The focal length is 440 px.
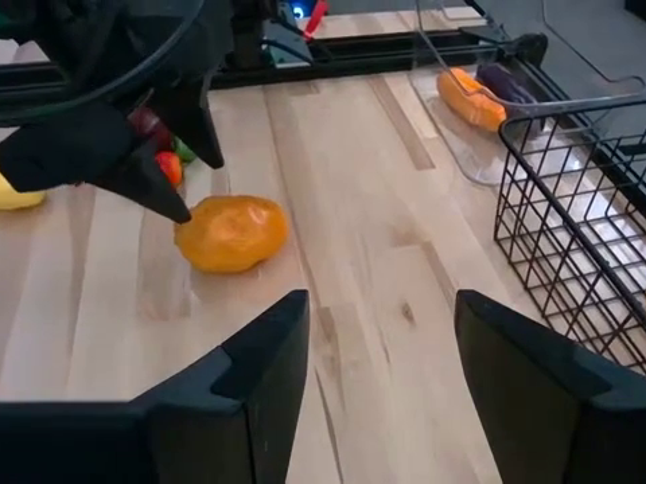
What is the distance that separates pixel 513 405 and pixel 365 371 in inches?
10.09

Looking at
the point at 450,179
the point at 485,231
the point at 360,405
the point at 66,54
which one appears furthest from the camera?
the point at 450,179

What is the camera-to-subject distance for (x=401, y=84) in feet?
1.904

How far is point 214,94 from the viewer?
0.563 m

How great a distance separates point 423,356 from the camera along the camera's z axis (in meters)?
0.333

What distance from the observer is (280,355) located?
0.242 feet

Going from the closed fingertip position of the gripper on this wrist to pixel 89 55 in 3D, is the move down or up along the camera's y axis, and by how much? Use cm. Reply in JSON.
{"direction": "up", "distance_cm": 12.4}

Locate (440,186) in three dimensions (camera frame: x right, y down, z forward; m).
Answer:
(0.125, -0.059, 0.455)

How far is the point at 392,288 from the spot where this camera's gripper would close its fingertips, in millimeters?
270

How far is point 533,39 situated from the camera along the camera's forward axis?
59.9cm

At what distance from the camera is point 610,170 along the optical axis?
18.13 inches

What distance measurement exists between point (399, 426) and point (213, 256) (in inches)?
7.46

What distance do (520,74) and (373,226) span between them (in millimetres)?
362

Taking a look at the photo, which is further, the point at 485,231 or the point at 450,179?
the point at 450,179

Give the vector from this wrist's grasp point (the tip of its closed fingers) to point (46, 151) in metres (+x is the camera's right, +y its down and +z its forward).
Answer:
(-0.157, -0.064, 0.119)

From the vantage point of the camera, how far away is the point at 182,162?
1.555 feet

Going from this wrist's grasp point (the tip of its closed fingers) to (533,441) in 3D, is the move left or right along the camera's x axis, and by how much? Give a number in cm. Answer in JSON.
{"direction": "right", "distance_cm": 1.9}

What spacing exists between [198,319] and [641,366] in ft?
1.156

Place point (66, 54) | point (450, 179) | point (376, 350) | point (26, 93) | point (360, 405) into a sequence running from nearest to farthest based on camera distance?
point (66, 54) → point (360, 405) → point (376, 350) → point (450, 179) → point (26, 93)

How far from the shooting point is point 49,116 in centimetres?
22.1

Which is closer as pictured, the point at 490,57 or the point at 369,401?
the point at 369,401

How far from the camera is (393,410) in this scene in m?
0.308

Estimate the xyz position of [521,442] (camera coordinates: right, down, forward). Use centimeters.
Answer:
(3.6, 3.6, 7.7)

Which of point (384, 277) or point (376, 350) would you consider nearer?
point (376, 350)

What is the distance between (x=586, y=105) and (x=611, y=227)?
0.143 meters

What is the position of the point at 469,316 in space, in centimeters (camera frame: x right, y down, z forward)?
(3.4, 1.7, 10.0)

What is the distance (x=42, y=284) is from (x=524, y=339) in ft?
1.333
